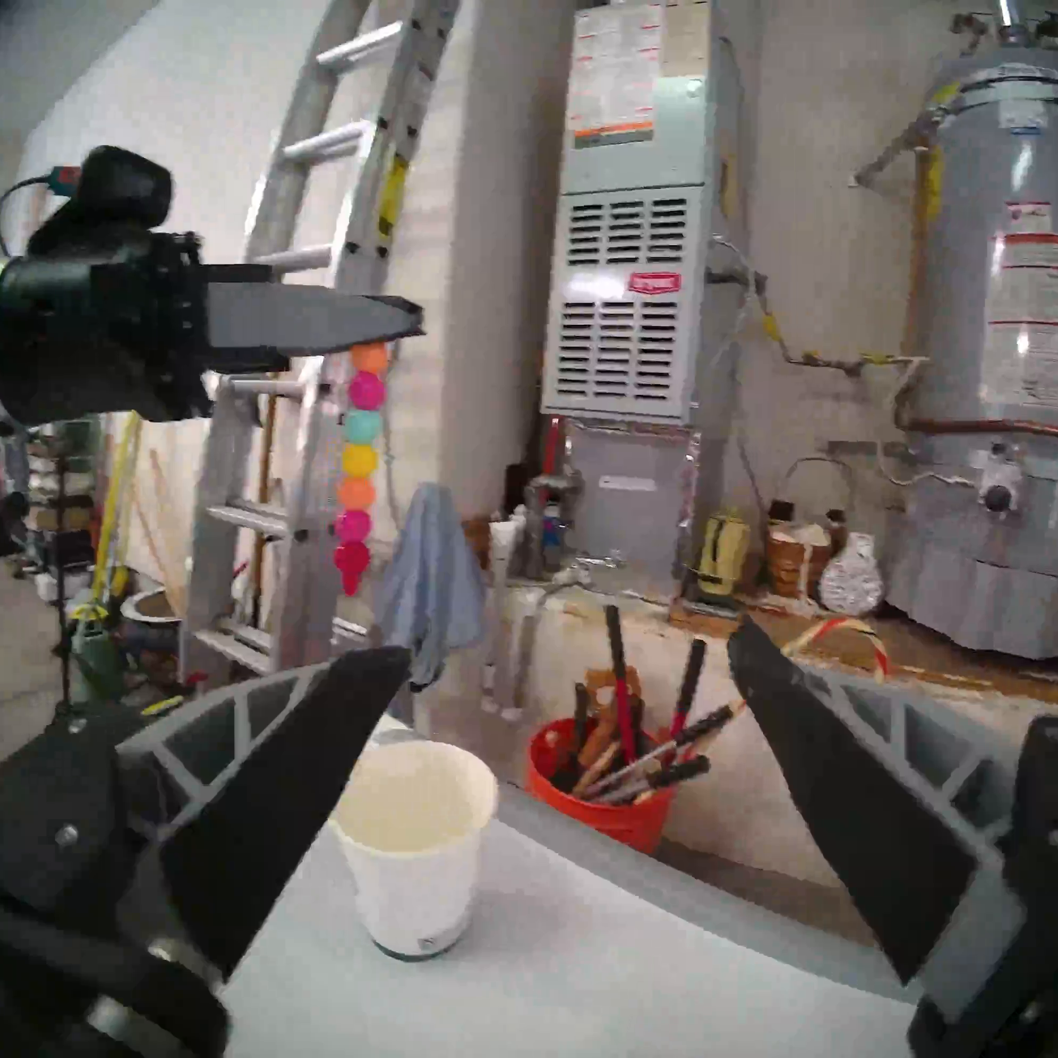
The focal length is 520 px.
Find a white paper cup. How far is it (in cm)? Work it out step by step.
Location: (416, 806)
Edge pixels: (380, 948), (430, 741)
Apparent size = √((430 − 380)² + (948 − 741)²) = 213 px
Physical size ≈ 10.6 cm
Distance from the camera = focal length × physical size ÷ apparent size = 520 × 10.6 ÷ 213 = 25.9 cm
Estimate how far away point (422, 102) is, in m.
1.095
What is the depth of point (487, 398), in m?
1.543
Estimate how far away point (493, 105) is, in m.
1.303
